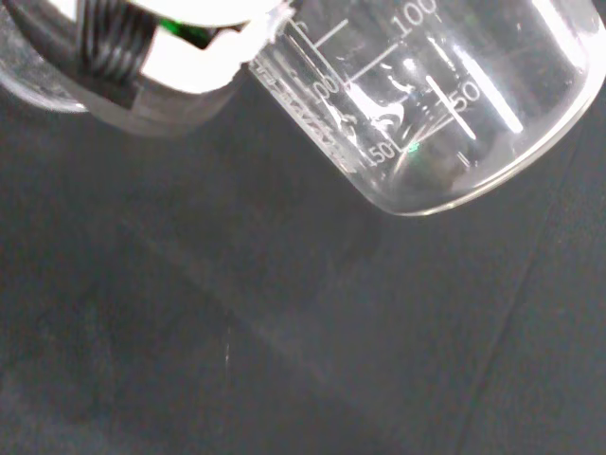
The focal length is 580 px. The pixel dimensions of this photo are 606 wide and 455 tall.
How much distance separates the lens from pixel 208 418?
0.838 feet

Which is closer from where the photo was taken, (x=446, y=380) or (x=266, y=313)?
(x=266, y=313)

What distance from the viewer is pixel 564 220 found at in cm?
43.1

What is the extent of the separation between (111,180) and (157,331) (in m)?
0.07

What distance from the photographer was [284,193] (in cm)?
29.3

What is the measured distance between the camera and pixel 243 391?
0.875ft

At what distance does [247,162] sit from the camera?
0.28 meters

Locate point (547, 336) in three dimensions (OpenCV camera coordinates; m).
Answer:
(0.167, 0.075, 0.404)

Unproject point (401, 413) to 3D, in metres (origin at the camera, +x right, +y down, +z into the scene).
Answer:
(0.053, 0.102, 0.320)

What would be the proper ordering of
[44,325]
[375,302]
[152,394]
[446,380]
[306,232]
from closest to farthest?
[44,325] < [152,394] < [306,232] < [375,302] < [446,380]

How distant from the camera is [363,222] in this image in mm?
321

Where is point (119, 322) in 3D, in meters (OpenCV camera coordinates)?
(-0.076, 0.039, 0.239)

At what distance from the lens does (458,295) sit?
358mm

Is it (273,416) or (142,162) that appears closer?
(142,162)

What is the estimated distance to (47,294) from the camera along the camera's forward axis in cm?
22.5

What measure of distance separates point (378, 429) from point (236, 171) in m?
0.16

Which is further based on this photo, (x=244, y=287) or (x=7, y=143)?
(x=244, y=287)

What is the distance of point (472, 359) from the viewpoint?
0.36m

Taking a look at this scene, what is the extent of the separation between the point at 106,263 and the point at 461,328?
217 millimetres

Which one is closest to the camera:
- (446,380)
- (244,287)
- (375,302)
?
(244,287)

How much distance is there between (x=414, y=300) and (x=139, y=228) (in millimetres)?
165

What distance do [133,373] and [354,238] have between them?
0.443 ft

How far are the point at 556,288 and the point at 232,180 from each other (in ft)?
0.86
